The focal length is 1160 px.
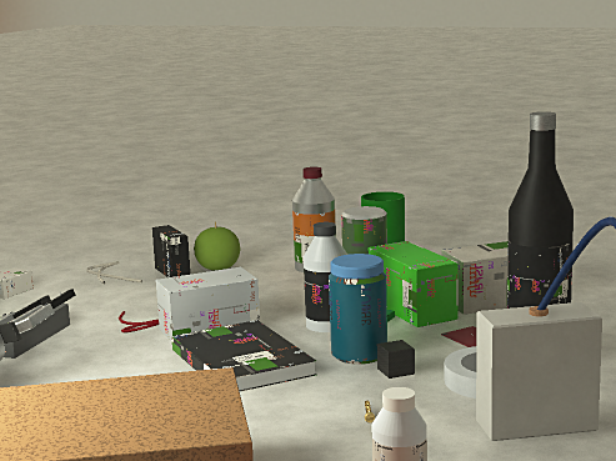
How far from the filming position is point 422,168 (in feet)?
8.507

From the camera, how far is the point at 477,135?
9.708ft

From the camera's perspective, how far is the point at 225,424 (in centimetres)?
105.3

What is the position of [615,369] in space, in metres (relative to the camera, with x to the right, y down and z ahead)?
(0.367, 0.166, 1.393)

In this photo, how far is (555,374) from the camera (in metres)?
1.200

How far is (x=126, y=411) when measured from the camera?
1.089 metres

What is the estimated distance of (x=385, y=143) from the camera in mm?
2910

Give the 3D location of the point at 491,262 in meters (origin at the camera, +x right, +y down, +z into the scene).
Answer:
(0.252, 0.045, 1.603)

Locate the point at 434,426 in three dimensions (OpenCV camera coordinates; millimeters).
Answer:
(136, 212, 1250)

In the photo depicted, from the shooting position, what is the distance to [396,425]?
1058 millimetres

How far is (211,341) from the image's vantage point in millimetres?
1482

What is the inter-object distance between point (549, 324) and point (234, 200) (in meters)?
1.243

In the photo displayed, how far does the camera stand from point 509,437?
47.63 inches
